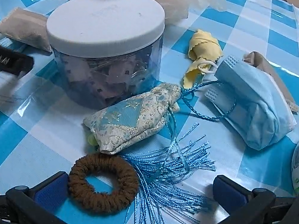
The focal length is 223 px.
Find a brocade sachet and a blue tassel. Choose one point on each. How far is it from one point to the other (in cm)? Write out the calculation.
Brocade sachet: pixel (132, 118), depth ≈ 15.3 cm
Blue tassel: pixel (165, 179), depth ≈ 15.3 cm
Difference across the image ≈ 4.9 cm
Depth difference = 15.3 - 15.3 = 0.0 cm
Straight-line distance = √(difference across the image² + depth difference²) = √(4.9² + 0.0²) = 4.9 cm
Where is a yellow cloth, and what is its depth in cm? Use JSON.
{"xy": [202, 51], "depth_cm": 21.5}
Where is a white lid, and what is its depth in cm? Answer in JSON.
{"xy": [105, 23], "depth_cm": 14.8}
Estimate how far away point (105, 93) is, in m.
0.177
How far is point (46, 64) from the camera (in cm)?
22.5
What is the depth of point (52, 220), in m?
0.070
